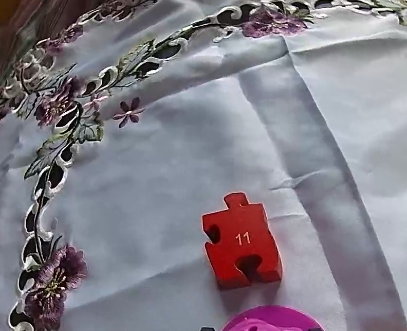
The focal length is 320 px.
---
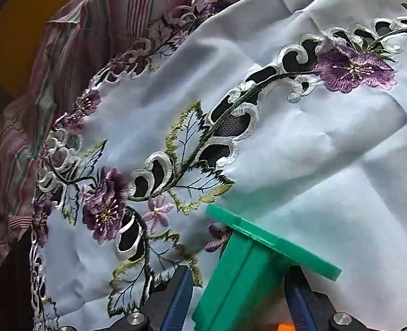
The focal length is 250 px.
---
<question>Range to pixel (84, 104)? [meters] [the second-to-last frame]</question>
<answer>0.298</answer>
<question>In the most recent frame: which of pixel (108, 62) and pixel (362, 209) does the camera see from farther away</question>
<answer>pixel (108, 62)</answer>
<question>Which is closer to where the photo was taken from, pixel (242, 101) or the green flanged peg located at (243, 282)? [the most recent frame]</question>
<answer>green flanged peg located at (243, 282)</answer>
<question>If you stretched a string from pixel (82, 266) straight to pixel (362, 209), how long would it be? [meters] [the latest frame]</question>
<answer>0.229</answer>
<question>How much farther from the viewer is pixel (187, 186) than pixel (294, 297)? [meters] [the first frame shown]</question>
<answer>0.060</answer>
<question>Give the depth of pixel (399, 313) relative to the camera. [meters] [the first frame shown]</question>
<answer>0.109</answer>
